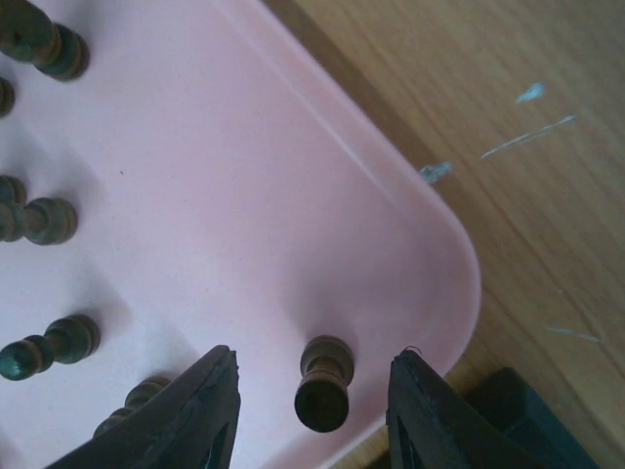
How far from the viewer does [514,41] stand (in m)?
0.115

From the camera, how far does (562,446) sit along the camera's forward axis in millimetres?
104

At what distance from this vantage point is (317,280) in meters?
0.121

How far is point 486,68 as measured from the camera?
11.6 centimetres

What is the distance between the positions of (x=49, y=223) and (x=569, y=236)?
0.162 meters

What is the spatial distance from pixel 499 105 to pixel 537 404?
0.287ft

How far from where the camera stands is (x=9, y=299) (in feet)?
0.432

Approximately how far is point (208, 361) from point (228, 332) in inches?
1.91

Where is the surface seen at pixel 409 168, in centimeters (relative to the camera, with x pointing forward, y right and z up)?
(10.9, 2.7, 1.9)

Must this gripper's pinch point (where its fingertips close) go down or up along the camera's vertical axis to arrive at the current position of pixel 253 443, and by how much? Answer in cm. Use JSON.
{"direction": "down", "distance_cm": 3.5}

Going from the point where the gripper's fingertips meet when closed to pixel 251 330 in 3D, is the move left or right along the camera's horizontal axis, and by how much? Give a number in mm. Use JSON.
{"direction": "left", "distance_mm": 21}

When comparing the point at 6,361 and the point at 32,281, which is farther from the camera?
the point at 32,281

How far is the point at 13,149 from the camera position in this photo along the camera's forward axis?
0.426ft

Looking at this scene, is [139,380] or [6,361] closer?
[6,361]

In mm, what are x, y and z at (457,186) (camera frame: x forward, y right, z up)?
(119, 45, 15)

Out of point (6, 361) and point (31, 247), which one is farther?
point (31, 247)

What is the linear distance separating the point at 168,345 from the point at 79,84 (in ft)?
0.303

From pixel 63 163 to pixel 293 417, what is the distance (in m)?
0.114

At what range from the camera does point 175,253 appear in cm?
12.6

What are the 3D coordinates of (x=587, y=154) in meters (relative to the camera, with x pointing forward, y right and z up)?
(0.114, 0.083, 0.024)

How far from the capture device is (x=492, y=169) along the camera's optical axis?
0.117 metres

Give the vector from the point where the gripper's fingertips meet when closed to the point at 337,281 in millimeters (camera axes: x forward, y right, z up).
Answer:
(25, 7, 19)

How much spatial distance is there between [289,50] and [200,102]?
0.110 feet

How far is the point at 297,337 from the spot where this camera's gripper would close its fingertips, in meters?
0.028

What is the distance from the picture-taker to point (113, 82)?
126mm
